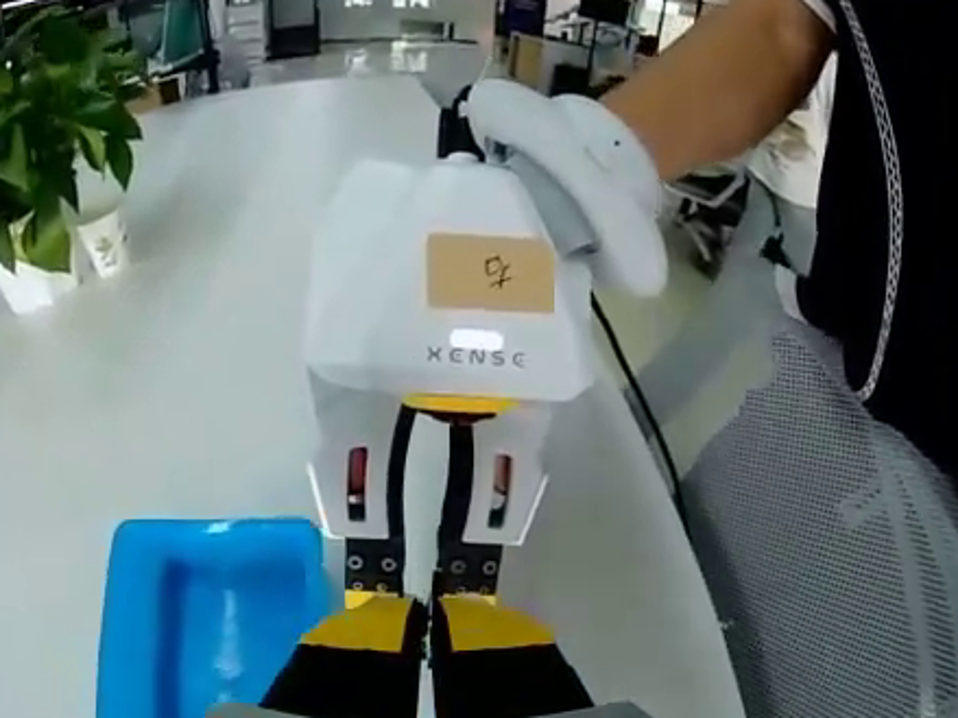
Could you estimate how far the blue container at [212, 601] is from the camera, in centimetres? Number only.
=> 23.5
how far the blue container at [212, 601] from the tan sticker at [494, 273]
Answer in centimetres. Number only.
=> 25.3
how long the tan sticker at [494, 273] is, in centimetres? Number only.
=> 2.5
